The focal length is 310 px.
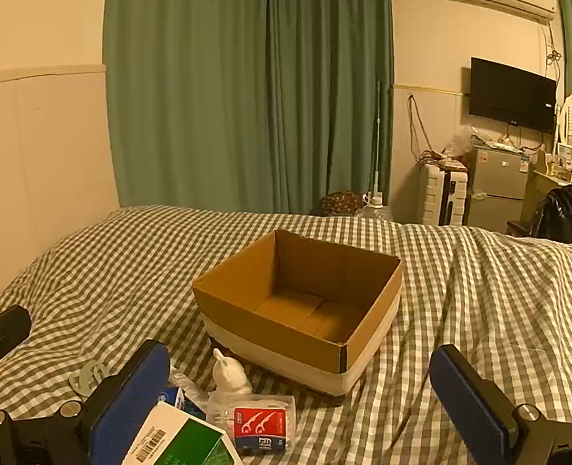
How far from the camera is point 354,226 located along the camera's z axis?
2.277 feet

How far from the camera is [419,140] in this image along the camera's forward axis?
6.576 feet

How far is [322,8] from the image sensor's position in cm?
188.5

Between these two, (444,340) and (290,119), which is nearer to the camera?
(444,340)

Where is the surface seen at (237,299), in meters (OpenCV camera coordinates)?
(-0.072, 0.097, 0.447)

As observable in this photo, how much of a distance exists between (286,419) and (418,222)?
1.920 metres

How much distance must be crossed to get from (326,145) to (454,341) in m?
2.107

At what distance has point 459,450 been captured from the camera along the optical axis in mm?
181

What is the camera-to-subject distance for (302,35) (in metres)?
1.998

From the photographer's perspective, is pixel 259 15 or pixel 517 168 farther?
pixel 259 15

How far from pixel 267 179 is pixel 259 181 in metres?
0.199

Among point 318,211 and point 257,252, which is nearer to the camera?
point 257,252

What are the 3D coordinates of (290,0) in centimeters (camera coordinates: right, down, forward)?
(1.3, -179.1, 192.2)

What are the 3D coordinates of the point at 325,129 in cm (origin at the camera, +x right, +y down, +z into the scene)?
(28.6, -77.7, 224.2)

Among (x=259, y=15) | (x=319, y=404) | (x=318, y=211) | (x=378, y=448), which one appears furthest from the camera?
(x=318, y=211)

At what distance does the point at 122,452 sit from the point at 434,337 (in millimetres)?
407

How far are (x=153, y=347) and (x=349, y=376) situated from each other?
25.4cm

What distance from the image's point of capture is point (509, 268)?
0.447 meters

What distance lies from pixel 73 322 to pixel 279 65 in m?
2.191

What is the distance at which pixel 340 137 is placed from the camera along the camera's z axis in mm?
2260

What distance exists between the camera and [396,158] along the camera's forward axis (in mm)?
2117

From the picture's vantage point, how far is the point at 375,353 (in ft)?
1.158

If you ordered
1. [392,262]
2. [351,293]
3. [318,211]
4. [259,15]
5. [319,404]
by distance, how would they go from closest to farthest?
1. [319,404]
2. [392,262]
3. [351,293]
4. [259,15]
5. [318,211]
